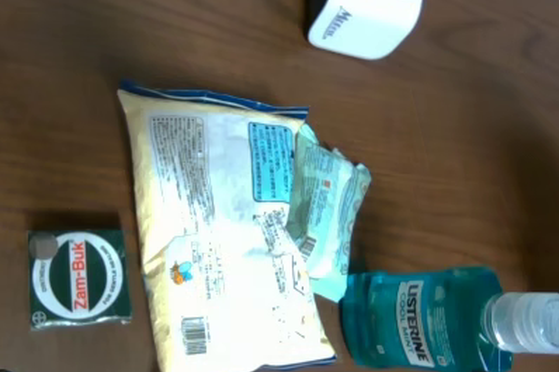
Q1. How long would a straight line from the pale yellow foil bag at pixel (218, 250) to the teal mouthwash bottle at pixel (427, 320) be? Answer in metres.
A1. 0.143

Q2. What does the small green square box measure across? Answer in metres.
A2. 0.059

